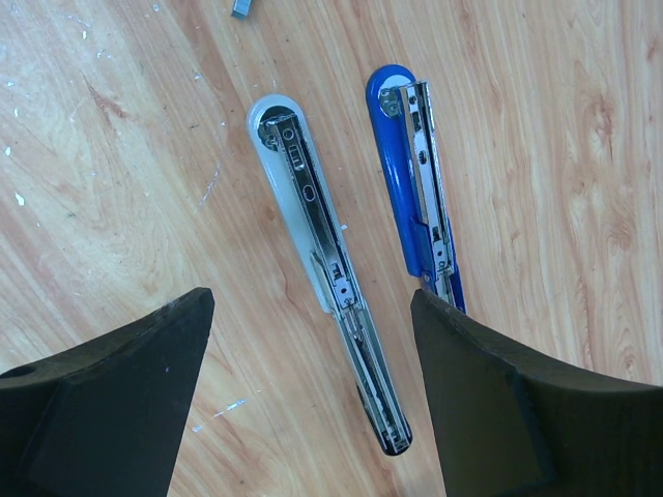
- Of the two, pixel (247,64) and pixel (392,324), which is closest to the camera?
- pixel (247,64)
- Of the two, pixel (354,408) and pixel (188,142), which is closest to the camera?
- pixel (188,142)
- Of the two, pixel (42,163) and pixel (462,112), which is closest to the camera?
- pixel (42,163)
